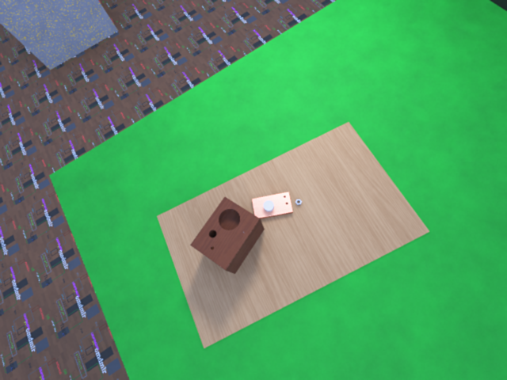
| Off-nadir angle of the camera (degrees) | 21 |
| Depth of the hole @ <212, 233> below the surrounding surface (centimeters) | 2.4 |
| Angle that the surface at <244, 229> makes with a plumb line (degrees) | 90 |
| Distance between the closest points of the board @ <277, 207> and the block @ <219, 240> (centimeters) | 0.6 |
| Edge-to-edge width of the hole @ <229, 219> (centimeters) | 3.5 |
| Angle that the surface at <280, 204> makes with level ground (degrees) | 0 |
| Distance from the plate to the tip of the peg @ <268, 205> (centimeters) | 0.9 |
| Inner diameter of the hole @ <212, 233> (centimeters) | 1.3 |
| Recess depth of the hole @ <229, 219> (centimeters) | 1.6 |
